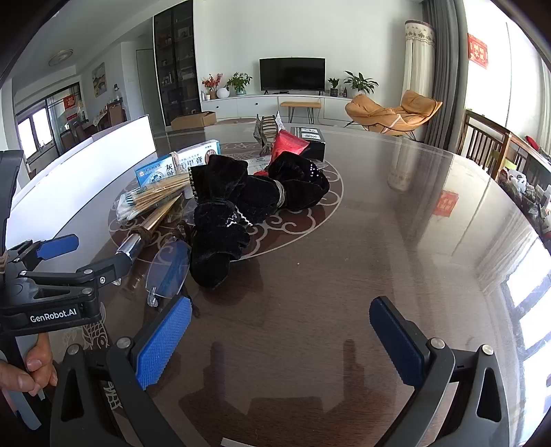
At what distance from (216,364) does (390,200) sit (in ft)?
0.850

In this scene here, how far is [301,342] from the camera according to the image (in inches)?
4.86

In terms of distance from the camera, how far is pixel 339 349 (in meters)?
0.118

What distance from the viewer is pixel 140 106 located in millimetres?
2635

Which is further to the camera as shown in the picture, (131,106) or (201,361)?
(131,106)

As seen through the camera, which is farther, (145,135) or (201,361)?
(145,135)

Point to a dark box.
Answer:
[308,138]

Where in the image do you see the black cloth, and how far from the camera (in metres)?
(241,203), 0.177 metres

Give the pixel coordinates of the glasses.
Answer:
[169, 272]

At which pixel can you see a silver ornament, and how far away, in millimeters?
(269,131), 301 millimeters

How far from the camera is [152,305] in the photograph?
133mm

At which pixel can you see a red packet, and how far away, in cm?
(289, 144), 25.3 cm

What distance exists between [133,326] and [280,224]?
16.5cm

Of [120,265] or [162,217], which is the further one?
[162,217]

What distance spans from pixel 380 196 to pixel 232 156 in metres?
0.257

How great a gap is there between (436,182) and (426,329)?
0.298 meters

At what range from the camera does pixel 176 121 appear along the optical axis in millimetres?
2338

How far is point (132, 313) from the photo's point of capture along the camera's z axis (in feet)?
0.437

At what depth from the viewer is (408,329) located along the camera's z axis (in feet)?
0.236

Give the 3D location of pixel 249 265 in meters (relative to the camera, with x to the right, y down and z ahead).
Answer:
(-0.024, 0.023, 0.172)

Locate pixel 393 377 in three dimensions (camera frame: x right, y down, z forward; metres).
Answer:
(0.073, 0.089, 0.098)

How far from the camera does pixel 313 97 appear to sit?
2.189 metres
